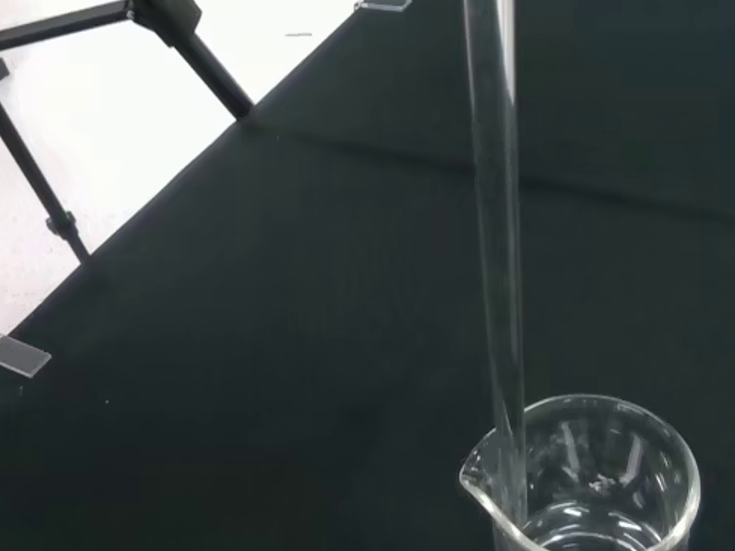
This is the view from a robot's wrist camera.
How far into the scene is the black tripod at (47, 29), counting from the camera?
(1) 638 millimeters (2) 1068 millimeters (3) 1789 millimeters (4) 381 millimeters
(1) 638 millimeters
The spot at pixel (490, 477) nearer to the lens than the spot at pixel (556, 36)?
(1) Yes (2) No
(1) Yes
What's the camera depth reading for the spot at pixel (68, 83)?
(1) 3763 millimeters (2) 6584 millimeters (3) 1229 millimeters (4) 2151 millimeters
(4) 2151 millimeters
The spot at pixel (48, 187) is further than the spot at pixel (152, 480) by how much?
(1) 597 millimeters (2) 1652 millimeters (3) 993 millimeters
(1) 597 millimeters
